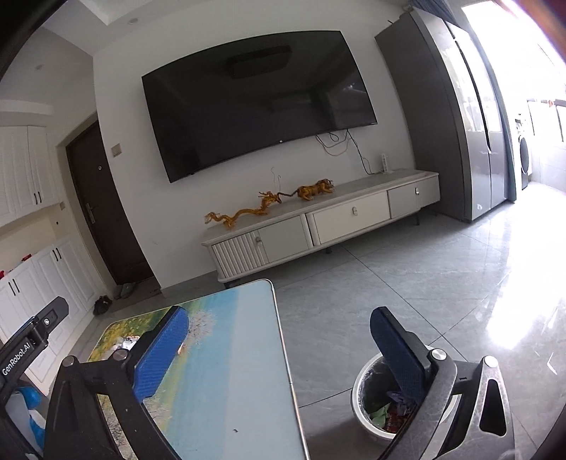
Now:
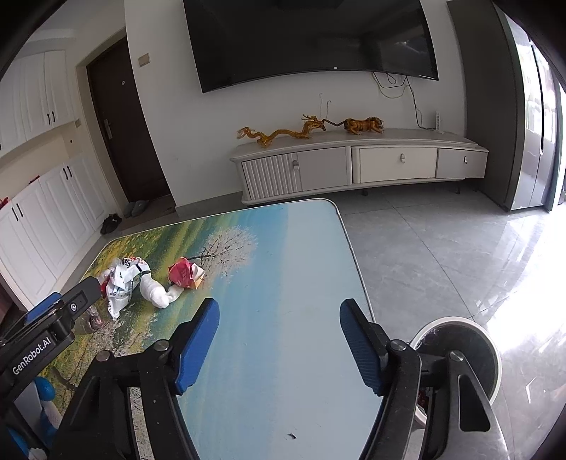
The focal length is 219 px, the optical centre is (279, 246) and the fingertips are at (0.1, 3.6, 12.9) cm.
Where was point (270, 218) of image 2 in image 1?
[226, 301]
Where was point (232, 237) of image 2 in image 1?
[200, 318]
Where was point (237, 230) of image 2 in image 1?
[204, 312]
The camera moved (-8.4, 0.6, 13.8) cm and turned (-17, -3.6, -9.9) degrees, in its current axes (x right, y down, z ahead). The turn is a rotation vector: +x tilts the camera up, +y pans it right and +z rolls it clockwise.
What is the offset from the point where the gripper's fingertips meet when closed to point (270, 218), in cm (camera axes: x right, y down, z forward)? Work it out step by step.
Same point in image 1: (226, 301)
Lens distortion: too large to triangulate
Depth by eye: about 37.6 cm
Right of the camera = (x - centre x) * depth / focal length = (270 - 279) * 37.6 / 219 = -1.5 cm
Down from the camera = (y - centre y) * depth / focal length = (218 - 246) * 37.6 / 219 = -4.8 cm
Offset = (right, down, depth) - fingertips = (-1.5, -4.8, 37.6) - (0.1, 3.6, 12.9) = (-1.6, -8.4, 24.7) cm
If I closed now, would that point be between the fingertips? no
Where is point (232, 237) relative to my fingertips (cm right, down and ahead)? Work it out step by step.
Same point in image 1: (200, 318)
Lens distortion: too large to triangulate
Depth by eye: about 35.3 cm
Right of the camera = (x - centre x) * depth / focal length = (232 - 279) * 35.3 / 219 = -7.6 cm
Down from the camera = (y - centre y) * depth / focal length = (237 - 246) * 35.3 / 219 = -1.5 cm
Offset = (right, down, depth) - fingertips = (-7.6, -1.5, 35.3) - (0.1, 3.6, 12.9) = (-7.7, -5.1, 22.4) cm
If I closed now, would that point be between the fingertips? no
